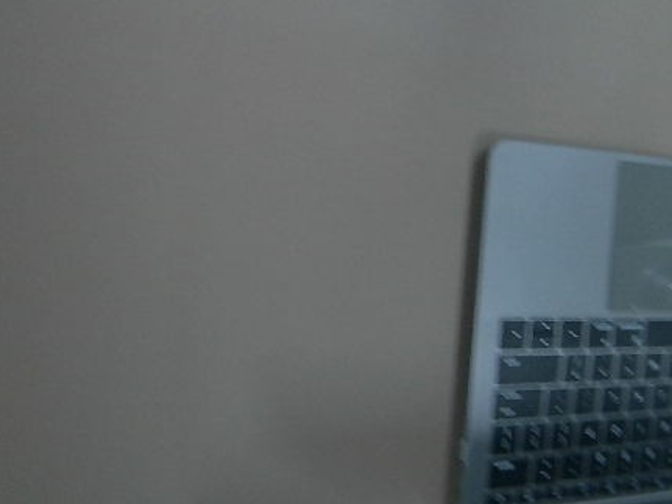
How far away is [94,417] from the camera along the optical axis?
1.024 ft

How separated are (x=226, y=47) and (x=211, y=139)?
42 mm

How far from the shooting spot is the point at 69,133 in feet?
0.980

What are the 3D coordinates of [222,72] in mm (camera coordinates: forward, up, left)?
(325, 82, 52)

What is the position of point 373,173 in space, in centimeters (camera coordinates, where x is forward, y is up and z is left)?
(36.3, 3.9, -1.9)

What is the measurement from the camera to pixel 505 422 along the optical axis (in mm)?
381

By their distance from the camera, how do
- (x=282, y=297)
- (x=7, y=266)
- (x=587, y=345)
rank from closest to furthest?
(x=7, y=266)
(x=282, y=297)
(x=587, y=345)

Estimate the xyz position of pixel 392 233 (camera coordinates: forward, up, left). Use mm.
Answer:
(369, 10, -28)

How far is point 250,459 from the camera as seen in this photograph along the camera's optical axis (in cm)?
34.6

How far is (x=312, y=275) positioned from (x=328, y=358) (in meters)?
0.042

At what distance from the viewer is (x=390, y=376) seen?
37.6 centimetres

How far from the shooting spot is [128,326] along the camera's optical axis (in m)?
0.315

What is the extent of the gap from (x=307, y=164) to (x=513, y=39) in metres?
0.139

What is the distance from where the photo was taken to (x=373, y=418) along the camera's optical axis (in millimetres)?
374

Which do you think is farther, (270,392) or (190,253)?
(270,392)

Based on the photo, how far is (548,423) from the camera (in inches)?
15.49

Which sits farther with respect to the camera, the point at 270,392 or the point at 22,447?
the point at 270,392

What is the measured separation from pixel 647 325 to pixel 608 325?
0.030m

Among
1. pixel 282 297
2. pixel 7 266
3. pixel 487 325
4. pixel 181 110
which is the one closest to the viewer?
pixel 7 266

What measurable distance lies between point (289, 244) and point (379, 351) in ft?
0.244

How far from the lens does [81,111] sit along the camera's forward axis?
0.984 feet

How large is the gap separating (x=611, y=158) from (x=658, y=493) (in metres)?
0.197

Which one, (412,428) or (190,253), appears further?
(412,428)
